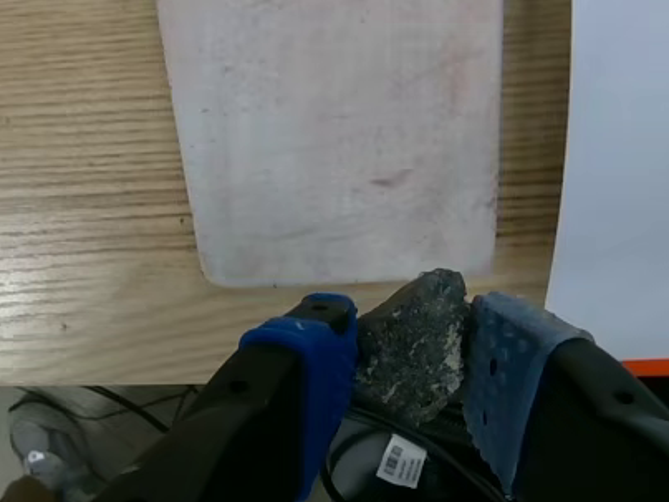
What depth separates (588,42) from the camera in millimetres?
128

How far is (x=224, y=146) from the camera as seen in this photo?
136 millimetres

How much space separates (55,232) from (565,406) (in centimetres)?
12.0

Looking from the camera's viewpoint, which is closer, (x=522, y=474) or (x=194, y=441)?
(x=194, y=441)

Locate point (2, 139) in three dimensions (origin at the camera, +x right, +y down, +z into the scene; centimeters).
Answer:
(-7.5, -2.5, 14.9)

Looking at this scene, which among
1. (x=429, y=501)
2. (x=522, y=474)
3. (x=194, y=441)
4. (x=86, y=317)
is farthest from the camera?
(x=429, y=501)

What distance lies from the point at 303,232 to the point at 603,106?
6.5 cm

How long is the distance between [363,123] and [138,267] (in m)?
0.066

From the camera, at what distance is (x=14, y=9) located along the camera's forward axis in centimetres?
13.9

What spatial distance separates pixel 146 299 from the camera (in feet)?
0.530

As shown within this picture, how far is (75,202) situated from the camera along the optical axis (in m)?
0.153

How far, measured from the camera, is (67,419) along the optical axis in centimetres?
83.2

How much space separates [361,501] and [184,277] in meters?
0.321

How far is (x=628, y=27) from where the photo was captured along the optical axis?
126 millimetres

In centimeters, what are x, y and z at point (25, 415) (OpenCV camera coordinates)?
(-39.6, 21.0, 81.5)

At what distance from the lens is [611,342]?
0.495 feet

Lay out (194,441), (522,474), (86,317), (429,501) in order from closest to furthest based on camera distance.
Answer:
(194,441)
(522,474)
(86,317)
(429,501)

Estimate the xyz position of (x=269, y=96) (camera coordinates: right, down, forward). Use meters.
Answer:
(-0.013, -0.030, 0.132)

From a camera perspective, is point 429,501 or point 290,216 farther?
point 429,501

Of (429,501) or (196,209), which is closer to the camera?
(196,209)

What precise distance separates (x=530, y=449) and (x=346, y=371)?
4.1 cm

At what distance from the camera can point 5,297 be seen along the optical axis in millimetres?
163

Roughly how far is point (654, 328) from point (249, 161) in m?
0.099
